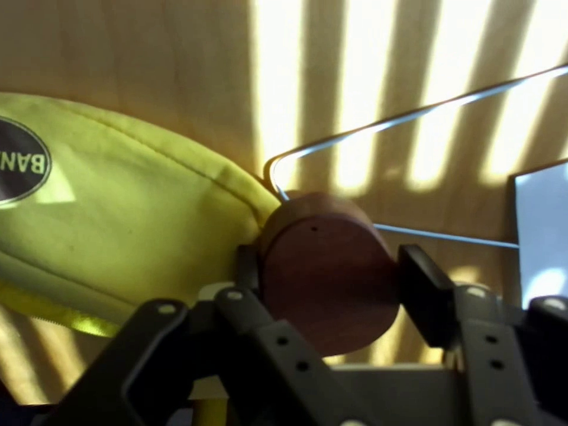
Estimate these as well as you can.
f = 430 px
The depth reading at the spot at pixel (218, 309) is twelve centimetres.
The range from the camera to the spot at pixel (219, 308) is twelve centimetres.
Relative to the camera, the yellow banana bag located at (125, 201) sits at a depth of sixteen centimetres.
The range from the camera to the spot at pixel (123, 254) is seventeen centimetres.
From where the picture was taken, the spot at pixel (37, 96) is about fifteen centimetres away.
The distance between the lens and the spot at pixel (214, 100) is sixteen centimetres.
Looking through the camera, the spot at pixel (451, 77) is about sixteen centimetres away.
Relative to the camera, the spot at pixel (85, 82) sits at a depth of fifteen centimetres.
